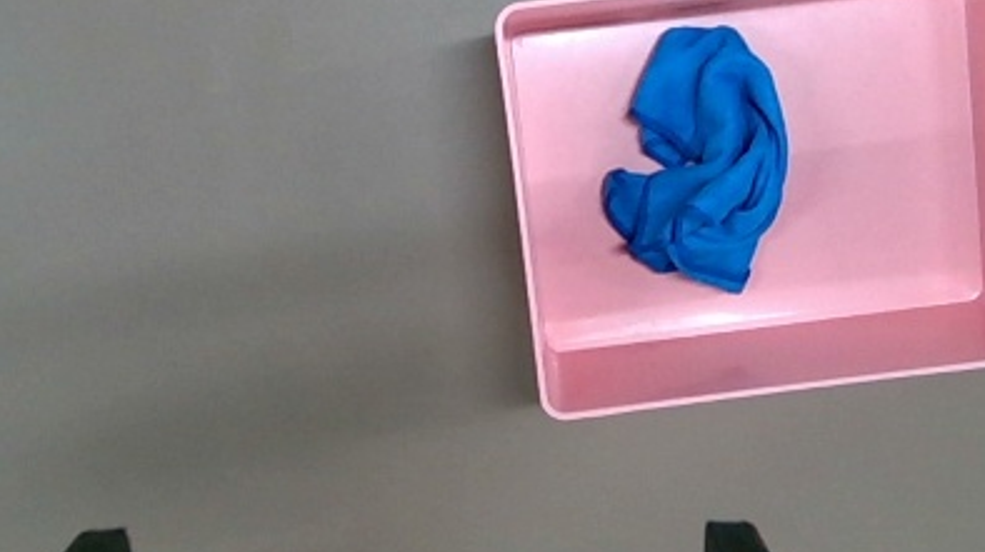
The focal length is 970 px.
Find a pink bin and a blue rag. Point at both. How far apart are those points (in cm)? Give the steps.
Pink bin: at (923, 243), depth ~ 64.8 cm
Blue rag: at (708, 111), depth ~ 59.6 cm
Offset in the image plane ~ 17.9 cm
Depth offset = 64.8 - 59.6 = 5.2 cm
Total distance = sqrt(offset in the image plane**2 + depth offset**2) = sqrt(17.9**2 + 5.2**2) = 18.6 cm
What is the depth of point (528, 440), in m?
0.661
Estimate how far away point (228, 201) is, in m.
0.639
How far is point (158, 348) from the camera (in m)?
0.651
